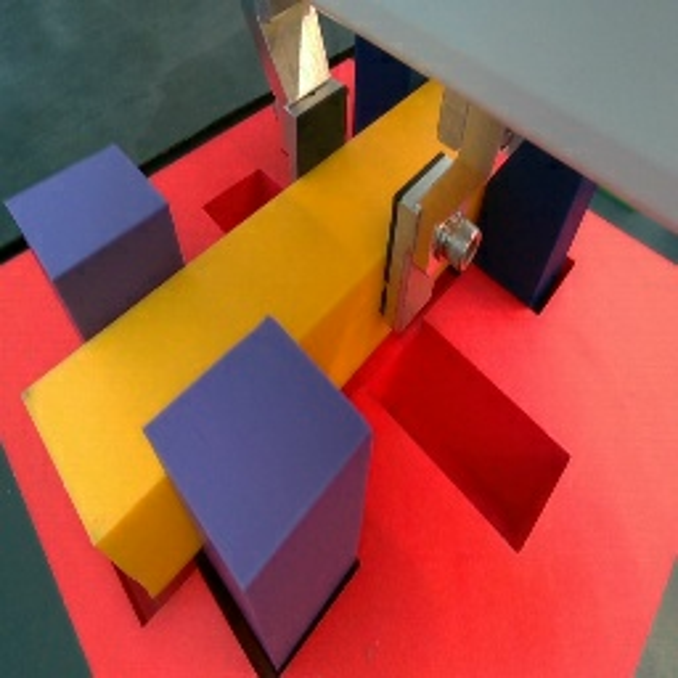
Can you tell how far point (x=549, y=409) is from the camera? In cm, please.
It's about 14.3 cm away.

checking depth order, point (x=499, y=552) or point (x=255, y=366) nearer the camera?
Point (x=255, y=366) is in front.

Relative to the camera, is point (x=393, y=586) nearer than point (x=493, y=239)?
Yes.

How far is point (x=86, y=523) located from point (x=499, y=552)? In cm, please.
Approximately 10.6 cm.

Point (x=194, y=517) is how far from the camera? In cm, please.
Its depth is about 7.0 cm.

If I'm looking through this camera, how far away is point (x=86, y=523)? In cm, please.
That's 8.0 cm.

